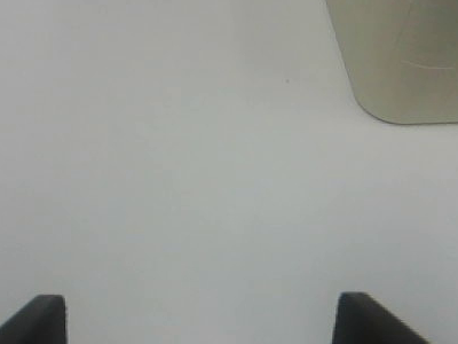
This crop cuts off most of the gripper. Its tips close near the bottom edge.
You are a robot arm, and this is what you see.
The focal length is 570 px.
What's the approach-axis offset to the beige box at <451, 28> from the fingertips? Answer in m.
about 0.25 m

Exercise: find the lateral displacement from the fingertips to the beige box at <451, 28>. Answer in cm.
16 cm right

